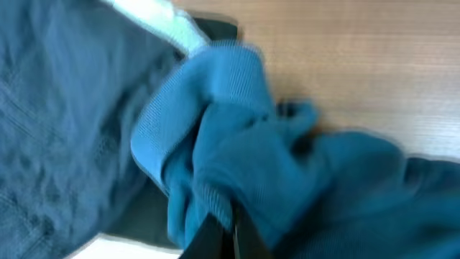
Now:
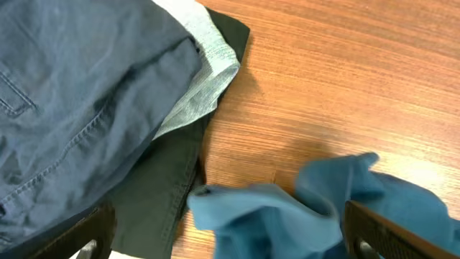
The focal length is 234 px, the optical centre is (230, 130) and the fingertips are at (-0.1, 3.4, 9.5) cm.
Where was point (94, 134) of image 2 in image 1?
[106, 155]
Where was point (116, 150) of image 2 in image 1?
[127, 163]
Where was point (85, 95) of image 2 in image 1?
[93, 121]
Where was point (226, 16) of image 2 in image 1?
[212, 21]
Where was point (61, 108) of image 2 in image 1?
[78, 135]
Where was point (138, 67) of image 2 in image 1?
[130, 89]
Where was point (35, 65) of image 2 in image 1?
[53, 101]
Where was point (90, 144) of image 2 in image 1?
[104, 163]
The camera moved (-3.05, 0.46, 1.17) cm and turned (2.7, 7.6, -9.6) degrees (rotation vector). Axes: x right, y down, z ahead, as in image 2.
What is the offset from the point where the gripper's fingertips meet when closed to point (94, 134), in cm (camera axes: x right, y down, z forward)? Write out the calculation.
Match in image 1: (106, 155)
Lens distortion: small
Without the rotation = (106, 155) rotated by (-2.7, -7.6, 9.6) degrees = (59, 143)
Parallax in x = 59 - 94 = -35 px
Pixels from centre = 59 - 230 = -171 px
Depth = (focal length × move right - pixels from centre × move ahead) / parallax = (234 × (-3.05) - (-171) × 1.17) / (-35) = (-713.7 - (-200.07)) / (-35) = -513.63 / (-35) = 14.7 cm
Right of the camera = (x - centre x) × depth / focal length = (94 - 230) × 14.7 / 234 = -8.5 cm
Down from the camera = (y - centre y) × depth / focal length = (134 - 130) × 14.7 / 234 = 0.3 cm
Offset = (right, down, depth) - fingertips = (-8.5, 0.3, 14.7) - (-0.1, 3.4, 9.5) = (-8.4, -3.1, 5.2) cm
Between the fingers? no
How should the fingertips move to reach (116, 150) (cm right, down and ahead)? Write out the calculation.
Match in image 1: (127, 163)
Lens distortion: small
Without the rotation = (127, 163) rotated by (-2.7, -7.6, 9.6) degrees = (81, 155)
Parallax in x = 81 - 116 = -35 px
Pixels from centre = 81 - 230 = -149 px
Depth = (focal length × move right - pixels from centre × move ahead) / parallax = (234 × (-3.05) - (-149) × 1.17) / (-35) = (-713.7 - (-174.33)) / (-35) = -539.37 / (-35) = 15.4 cm
Right of the camera = (x - centre x) × depth / focal length = (116 - 230) × 15.4 / 234 = -7.5 cm
Down from the camera = (y - centre y) × depth / focal length = (150 - 130) × 15.4 / 234 = 1.3 cm
Offset = (right, down, depth) - fingertips = (-7.5, 1.3, 15.4) - (-0.1, 3.4, 9.5) = (-7.4, -2.1, 5.9) cm
Between the fingers? no
